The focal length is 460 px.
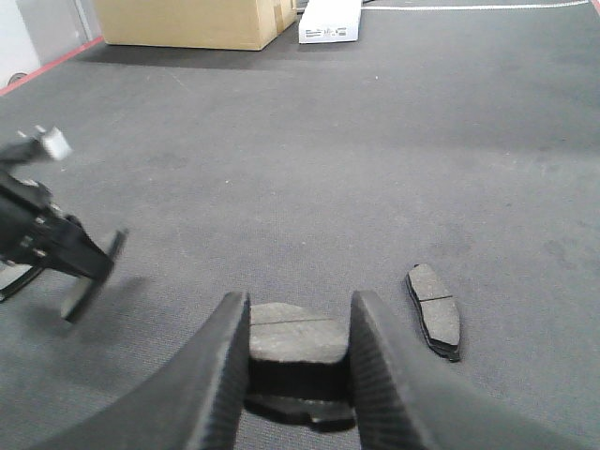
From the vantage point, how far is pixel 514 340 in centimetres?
41.2

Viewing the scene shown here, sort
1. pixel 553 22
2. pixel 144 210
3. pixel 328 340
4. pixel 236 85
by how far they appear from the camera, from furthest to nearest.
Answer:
pixel 553 22
pixel 236 85
pixel 144 210
pixel 328 340

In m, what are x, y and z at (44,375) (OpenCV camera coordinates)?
(-0.234, 0.154, 0.431)

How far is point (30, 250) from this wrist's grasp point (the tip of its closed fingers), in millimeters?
355

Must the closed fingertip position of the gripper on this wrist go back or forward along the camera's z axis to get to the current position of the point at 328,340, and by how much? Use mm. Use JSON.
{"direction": "back", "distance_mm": 30}

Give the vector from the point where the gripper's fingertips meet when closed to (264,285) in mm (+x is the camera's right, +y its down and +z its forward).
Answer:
(-36, 52, 373)

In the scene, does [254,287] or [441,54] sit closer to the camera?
[254,287]

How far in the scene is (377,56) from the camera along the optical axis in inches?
39.45

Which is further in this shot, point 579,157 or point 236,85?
point 236,85

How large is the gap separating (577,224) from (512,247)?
0.087m

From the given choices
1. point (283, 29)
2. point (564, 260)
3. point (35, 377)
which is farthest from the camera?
point (283, 29)

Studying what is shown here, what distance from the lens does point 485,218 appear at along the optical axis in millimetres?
546

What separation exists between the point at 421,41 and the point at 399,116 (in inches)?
14.59

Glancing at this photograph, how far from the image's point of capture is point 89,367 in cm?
43.3

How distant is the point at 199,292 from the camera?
19.47 inches

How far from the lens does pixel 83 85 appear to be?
1016 millimetres

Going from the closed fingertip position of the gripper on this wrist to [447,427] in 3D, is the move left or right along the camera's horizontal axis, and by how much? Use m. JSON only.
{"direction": "right", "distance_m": 0.020}

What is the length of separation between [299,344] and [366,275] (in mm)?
393

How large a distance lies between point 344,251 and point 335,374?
0.447 m

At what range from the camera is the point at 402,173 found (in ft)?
2.094

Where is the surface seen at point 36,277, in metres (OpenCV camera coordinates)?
(-0.301, 0.078, 0.537)

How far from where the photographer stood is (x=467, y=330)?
1.392ft

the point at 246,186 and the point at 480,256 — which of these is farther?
the point at 246,186

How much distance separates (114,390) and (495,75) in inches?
31.97

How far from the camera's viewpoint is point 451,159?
65.6 centimetres

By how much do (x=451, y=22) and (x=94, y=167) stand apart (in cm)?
88.5

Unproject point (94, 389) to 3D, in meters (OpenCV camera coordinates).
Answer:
(-0.181, 0.161, 0.415)
